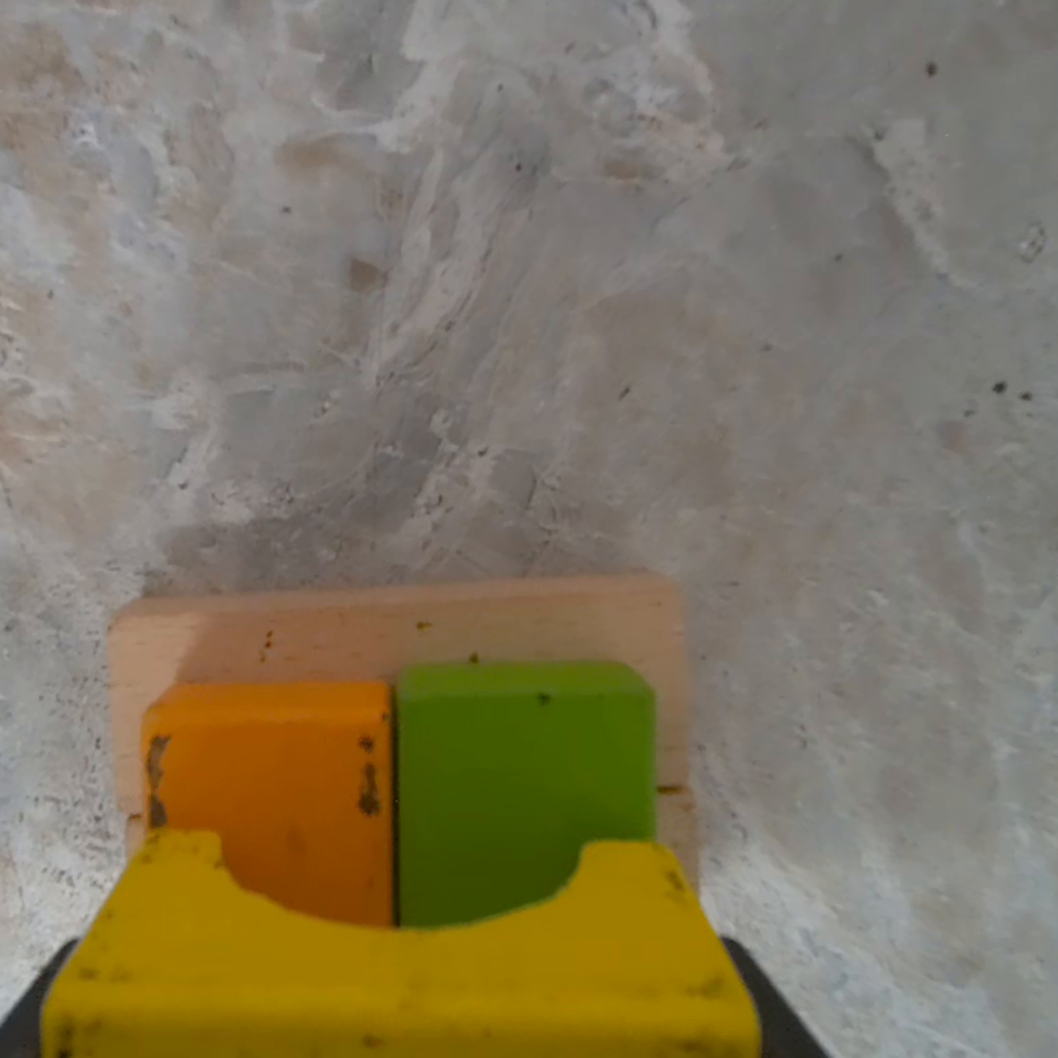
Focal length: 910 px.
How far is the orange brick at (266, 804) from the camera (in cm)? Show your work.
True span ≈ 2.8 cm
Opposite edges: (146, 807), (390, 802)
Span in pixels = sqrt((390 - 146)^2 + (807 - 802)^2) = 244 px
Distance from the camera = focal length * true span / span in pixels = 910 * 2.8 / 244 = 10.4 cm
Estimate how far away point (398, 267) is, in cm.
13.1
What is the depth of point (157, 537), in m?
0.132
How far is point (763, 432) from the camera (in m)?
0.131
